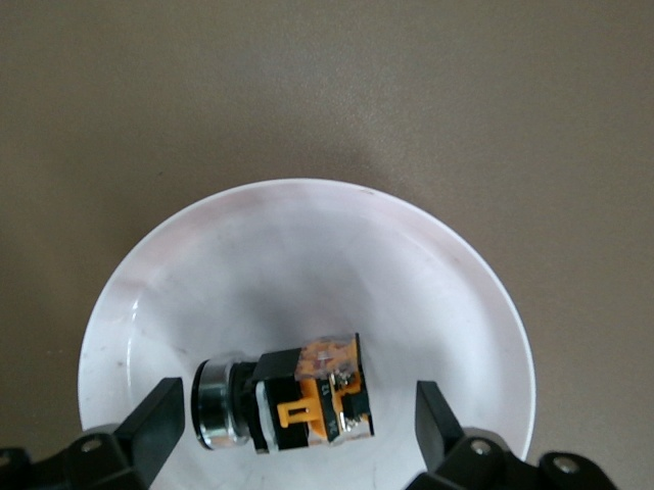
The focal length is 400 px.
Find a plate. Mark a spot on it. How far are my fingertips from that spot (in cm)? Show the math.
Where the fingertips would meet: at (303, 390), depth ≈ 16.4 cm
Plate: at (276, 264), depth ≈ 16.7 cm
Forward = object depth − fingertip depth = 16.7 − 16.4 = 0.3 cm
Right of the fingertips ≈ -1.2 cm
Down from the fingertips ≈ -5.2 cm
Straight-line distance = √(forward² + right² + down²) = √(0.3² + (-1.2)² + (-5.2)²) = 5.3 cm
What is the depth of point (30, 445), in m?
0.19
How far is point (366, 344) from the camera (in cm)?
17.3
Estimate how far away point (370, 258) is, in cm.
16.5
